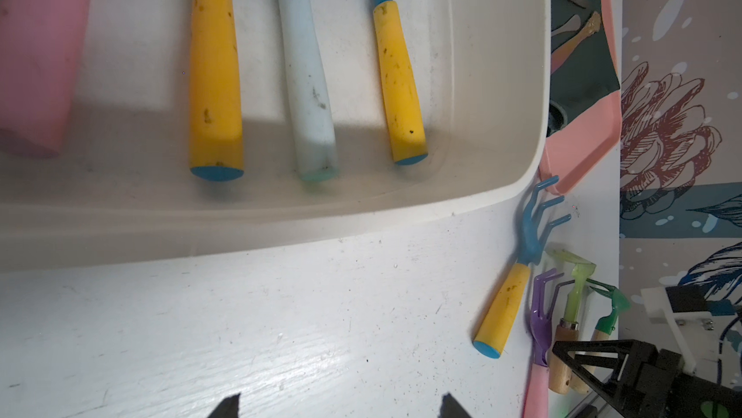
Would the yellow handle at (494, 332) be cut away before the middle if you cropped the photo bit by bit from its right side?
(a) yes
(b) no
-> a
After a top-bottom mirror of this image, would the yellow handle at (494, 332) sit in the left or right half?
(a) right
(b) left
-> a
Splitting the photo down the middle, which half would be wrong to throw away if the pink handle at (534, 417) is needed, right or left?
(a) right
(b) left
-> a
